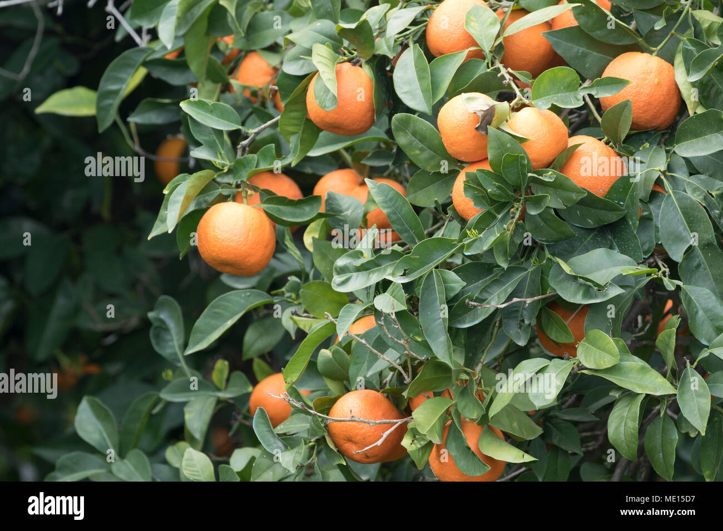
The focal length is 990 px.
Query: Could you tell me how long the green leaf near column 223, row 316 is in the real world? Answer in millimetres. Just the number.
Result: 98
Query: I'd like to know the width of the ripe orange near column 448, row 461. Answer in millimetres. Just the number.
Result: 67
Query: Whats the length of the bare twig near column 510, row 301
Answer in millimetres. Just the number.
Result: 72
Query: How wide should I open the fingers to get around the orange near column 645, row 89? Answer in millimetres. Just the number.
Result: 71
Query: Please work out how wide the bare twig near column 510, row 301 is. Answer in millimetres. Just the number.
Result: 3
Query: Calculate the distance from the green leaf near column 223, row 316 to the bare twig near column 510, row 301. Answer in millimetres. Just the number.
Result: 337
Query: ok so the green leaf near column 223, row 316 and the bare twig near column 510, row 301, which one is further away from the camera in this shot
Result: green leaf
